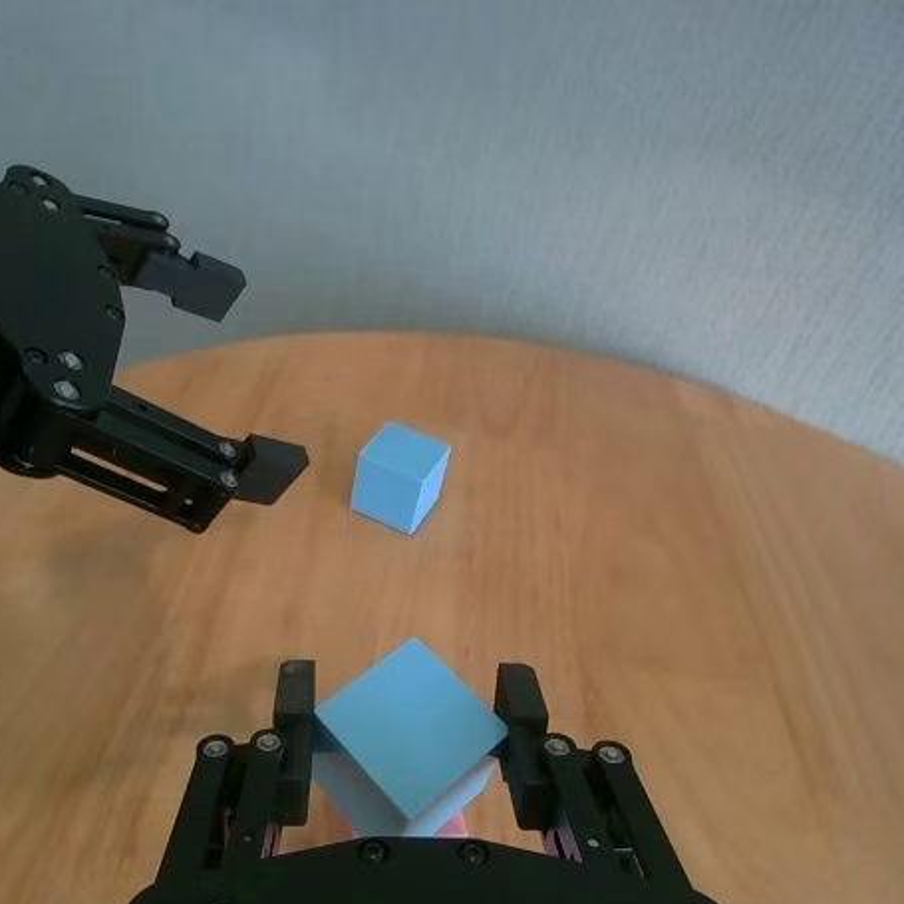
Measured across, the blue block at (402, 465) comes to 4 cm.
